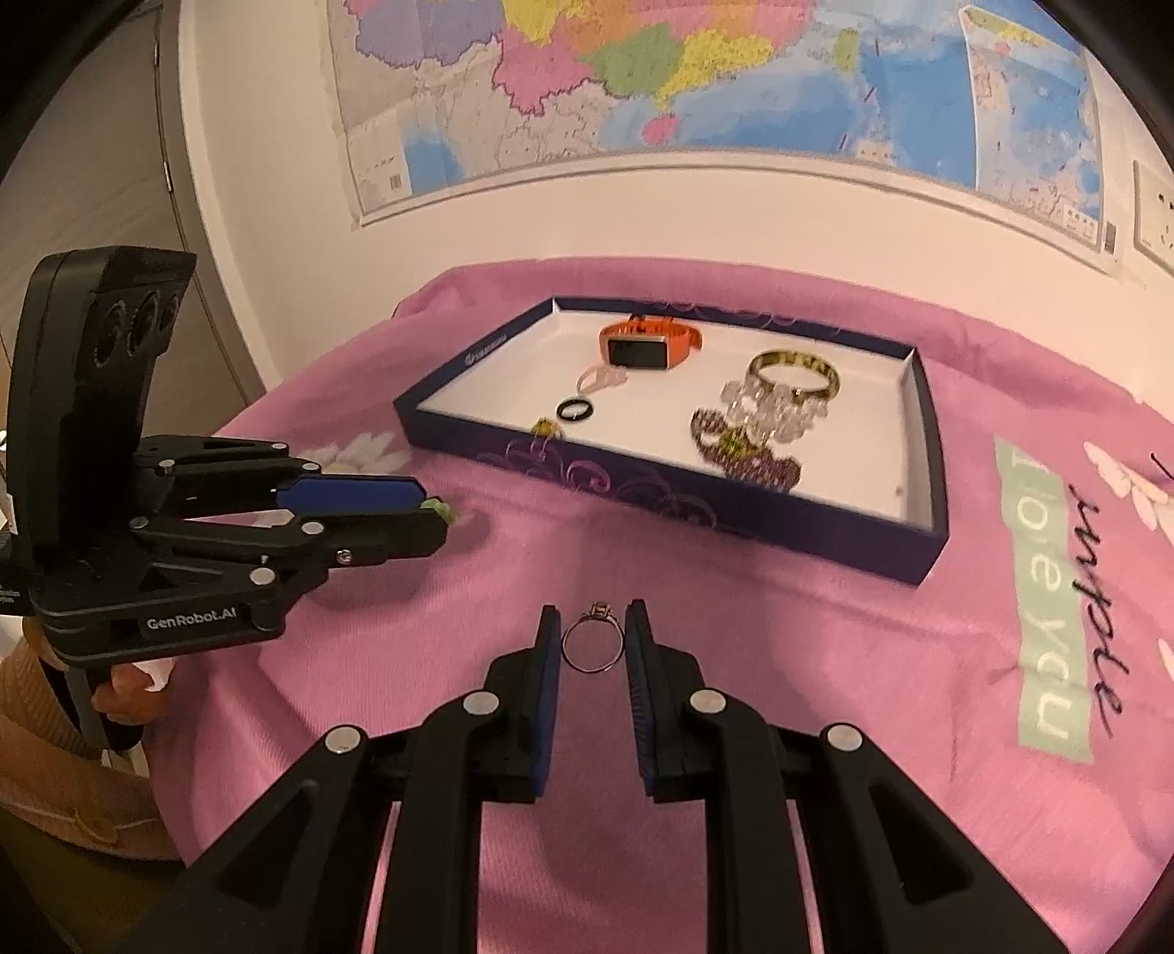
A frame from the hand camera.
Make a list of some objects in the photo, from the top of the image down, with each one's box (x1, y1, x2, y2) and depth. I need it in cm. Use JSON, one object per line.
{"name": "dark blue box lid", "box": [394, 298, 949, 584], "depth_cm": 14.0}
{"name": "orange smart watch", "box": [599, 316, 702, 370], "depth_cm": 28.4}
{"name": "gold bracelet", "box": [746, 350, 841, 404], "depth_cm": 27.1}
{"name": "pink hair tie", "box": [577, 363, 627, 396], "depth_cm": 29.4}
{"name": "black ring", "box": [556, 396, 594, 423], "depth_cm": 27.1}

